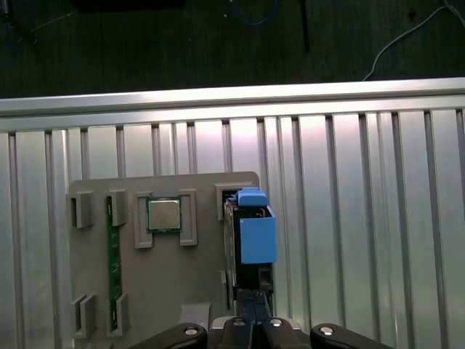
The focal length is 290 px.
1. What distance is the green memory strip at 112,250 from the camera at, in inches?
The green memory strip at 112,250 sits about 11.4 in away.
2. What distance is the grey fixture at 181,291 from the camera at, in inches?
The grey fixture at 181,291 sits about 12.2 in away.
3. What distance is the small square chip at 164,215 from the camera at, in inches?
The small square chip at 164,215 sits about 11.7 in away.
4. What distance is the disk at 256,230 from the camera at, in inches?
The disk at 256,230 sits about 6.4 in away.
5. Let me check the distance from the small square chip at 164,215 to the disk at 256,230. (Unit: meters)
That's roughly 0.159 m.
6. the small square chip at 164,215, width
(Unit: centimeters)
I'd put it at 3.2 cm.
